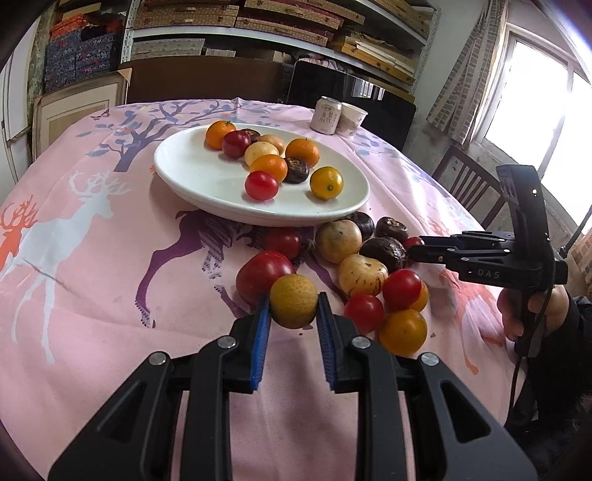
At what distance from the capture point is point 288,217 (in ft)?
0.537

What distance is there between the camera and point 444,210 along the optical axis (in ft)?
1.226

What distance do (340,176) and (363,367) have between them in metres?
0.206

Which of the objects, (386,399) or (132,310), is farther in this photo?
(132,310)

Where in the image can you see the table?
[93, 296]

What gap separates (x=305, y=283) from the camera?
0.114 m

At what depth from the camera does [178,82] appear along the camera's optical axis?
81.7 centimetres

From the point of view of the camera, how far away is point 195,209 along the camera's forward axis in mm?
207

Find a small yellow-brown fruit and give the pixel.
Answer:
(293,300)

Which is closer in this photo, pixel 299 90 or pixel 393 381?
pixel 393 381

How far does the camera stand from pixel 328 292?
0.182 metres

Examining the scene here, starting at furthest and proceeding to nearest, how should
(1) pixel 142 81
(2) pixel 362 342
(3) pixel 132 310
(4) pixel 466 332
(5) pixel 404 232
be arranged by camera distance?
1. (1) pixel 142 81
2. (5) pixel 404 232
3. (4) pixel 466 332
4. (3) pixel 132 310
5. (2) pixel 362 342

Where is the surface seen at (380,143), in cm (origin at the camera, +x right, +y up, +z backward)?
(24.8, 28.2, -56.3)

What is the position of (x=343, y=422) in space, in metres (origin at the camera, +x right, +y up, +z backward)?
(0.031, -0.111, -0.107)

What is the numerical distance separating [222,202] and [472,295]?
305 mm

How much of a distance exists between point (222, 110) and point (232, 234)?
42.5cm

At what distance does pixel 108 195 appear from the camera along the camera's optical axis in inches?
7.33

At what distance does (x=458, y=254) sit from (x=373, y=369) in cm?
16.2

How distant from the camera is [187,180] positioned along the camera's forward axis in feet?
0.712
